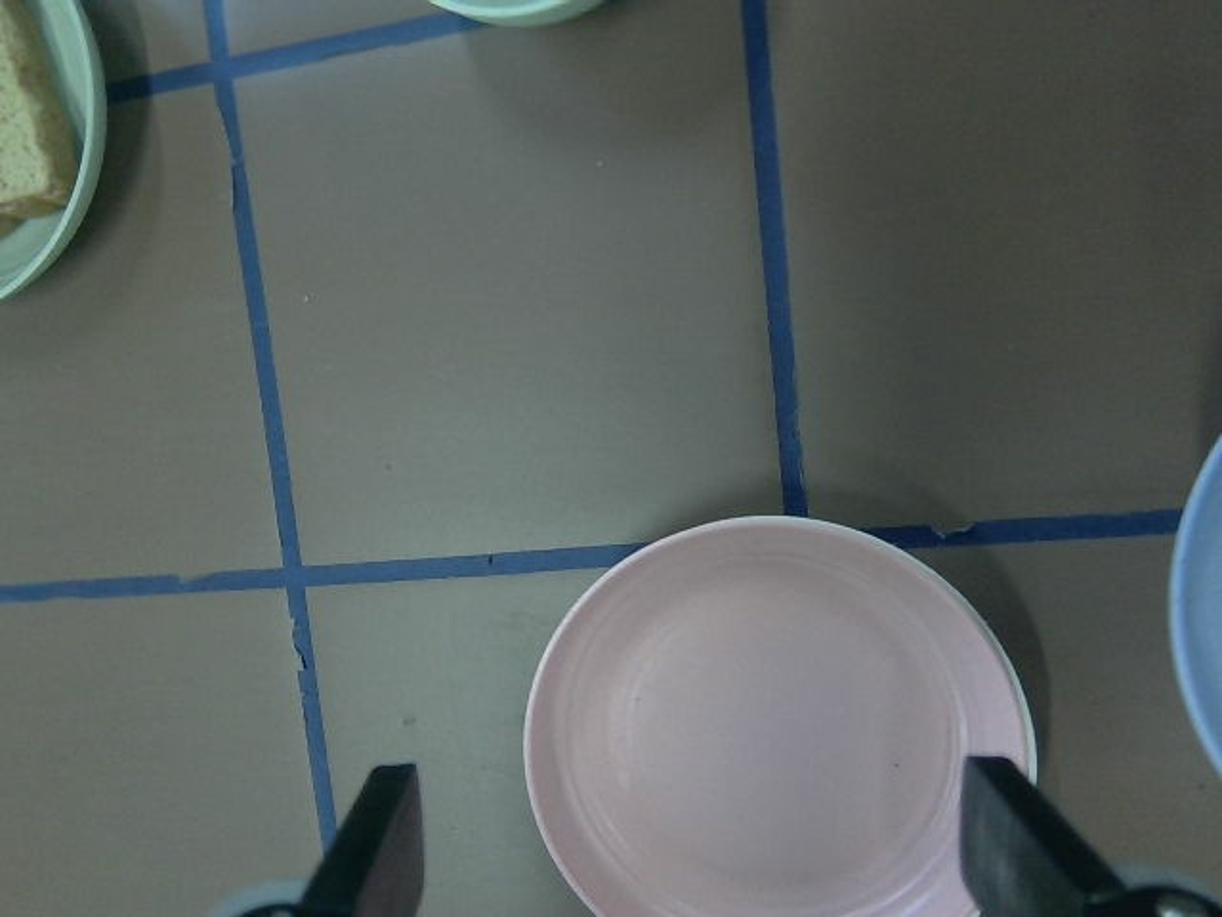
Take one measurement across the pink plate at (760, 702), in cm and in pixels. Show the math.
Real span ~ 20.2 cm
Edge pixels: (527, 717), (1028, 717)
Span in the image = 1028 - 527 = 501 px
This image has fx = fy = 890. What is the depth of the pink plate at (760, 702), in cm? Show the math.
Distance from the camera = focal length * real span / span in the image = 890 * 20.2 / 501 = 35.9 cm
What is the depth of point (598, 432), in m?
0.399
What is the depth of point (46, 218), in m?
0.432
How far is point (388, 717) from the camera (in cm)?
43.5
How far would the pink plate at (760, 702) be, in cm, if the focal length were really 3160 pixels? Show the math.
Distance from the camera = focal length * real span / span in the image = 3160 * 20.2 / 501 = 127.4 cm
